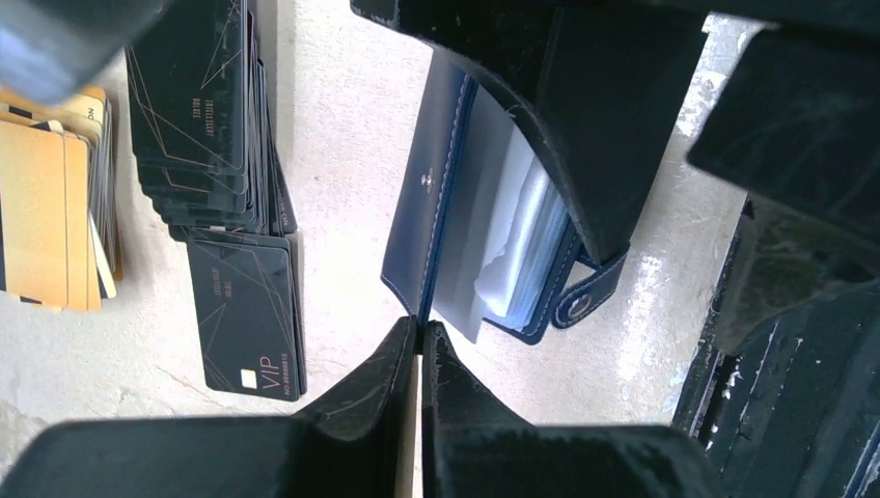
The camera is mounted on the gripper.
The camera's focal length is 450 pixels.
Q1. depth from camera for the card holder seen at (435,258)
Roughly is fine. Tell me briefly.
A1. It's 0.13 meters away.

